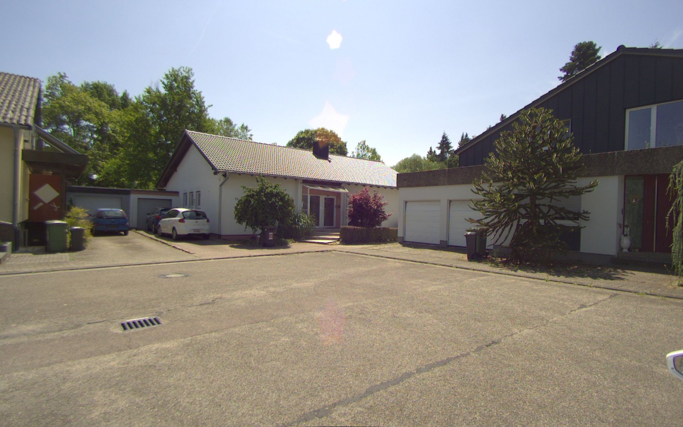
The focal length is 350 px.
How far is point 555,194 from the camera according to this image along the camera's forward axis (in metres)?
11.3

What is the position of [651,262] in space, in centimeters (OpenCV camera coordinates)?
(937, 137, 1069)

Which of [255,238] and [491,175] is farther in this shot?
[255,238]

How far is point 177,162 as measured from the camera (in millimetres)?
25667

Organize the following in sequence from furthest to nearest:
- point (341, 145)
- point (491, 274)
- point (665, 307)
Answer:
point (341, 145)
point (491, 274)
point (665, 307)

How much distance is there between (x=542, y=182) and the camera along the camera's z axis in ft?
36.2

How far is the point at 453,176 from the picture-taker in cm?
1606

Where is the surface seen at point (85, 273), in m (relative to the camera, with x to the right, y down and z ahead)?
(-6.56, 1.40, 8.89)

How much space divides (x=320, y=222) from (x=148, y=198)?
12.7 meters

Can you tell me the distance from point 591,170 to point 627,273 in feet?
12.9

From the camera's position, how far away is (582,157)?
1214cm

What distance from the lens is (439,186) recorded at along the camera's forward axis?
16813mm

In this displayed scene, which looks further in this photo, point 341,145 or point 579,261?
point 341,145

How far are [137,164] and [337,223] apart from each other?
82.6ft

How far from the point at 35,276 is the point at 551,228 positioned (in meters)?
14.5

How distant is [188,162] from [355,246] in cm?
1365

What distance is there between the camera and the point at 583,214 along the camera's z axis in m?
12.2

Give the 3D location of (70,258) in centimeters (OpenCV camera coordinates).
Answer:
(-862, 129, 1106)

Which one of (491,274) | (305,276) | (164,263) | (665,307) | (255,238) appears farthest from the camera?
(255,238)

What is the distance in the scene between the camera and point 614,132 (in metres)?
12.9

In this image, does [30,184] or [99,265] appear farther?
[30,184]

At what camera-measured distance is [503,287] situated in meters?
7.87

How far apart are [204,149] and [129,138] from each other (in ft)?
73.2
